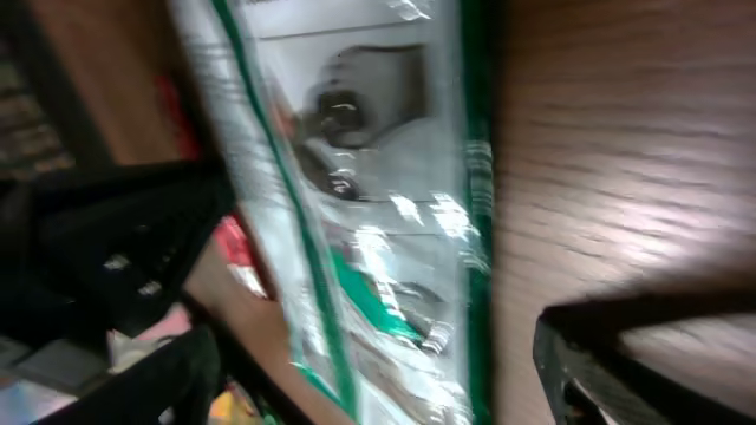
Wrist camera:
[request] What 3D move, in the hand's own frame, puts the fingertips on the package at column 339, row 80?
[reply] Left 0.4 inches, up 2.4 inches, forward 1.3 inches
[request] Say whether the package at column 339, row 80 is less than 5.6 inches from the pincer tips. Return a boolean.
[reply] True
